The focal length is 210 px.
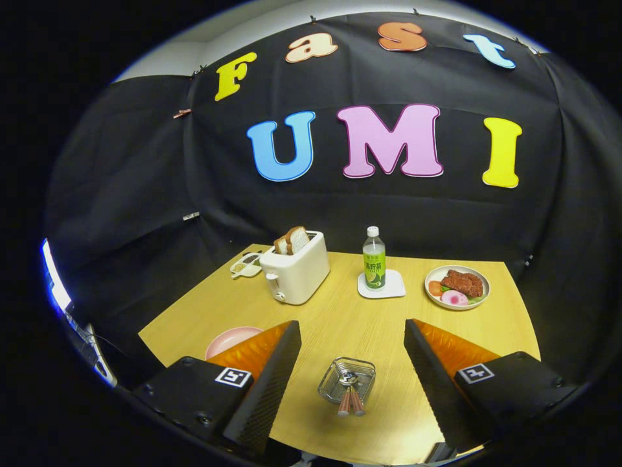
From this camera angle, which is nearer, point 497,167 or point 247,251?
point 497,167

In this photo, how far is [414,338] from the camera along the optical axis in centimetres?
10.5

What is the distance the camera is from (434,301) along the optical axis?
0.458m

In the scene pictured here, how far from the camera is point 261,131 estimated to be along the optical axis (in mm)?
795

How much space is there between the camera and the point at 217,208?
43.18 inches

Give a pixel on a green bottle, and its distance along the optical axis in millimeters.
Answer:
(374, 261), 542 millimeters

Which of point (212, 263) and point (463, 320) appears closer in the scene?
point (463, 320)

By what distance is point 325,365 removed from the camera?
0.371m

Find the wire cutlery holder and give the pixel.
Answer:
(346, 380)

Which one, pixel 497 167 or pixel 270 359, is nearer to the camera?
pixel 270 359

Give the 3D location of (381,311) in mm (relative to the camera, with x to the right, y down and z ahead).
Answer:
(178, 234, 500)

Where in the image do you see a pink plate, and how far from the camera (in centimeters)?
(229, 340), 47.0 centimeters

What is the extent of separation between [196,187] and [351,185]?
87.8 centimetres

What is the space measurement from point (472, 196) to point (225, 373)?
81.2cm

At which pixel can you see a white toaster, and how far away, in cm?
[295,267], 55.2 cm

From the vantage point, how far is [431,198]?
64.7 cm

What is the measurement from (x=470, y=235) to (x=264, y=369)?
0.831m

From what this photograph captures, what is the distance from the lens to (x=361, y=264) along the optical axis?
29.74 inches

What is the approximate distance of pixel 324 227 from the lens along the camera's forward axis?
884mm

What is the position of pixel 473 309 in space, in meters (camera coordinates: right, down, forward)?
(0.406, 0.227, 0.393)

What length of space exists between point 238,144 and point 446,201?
0.918 metres
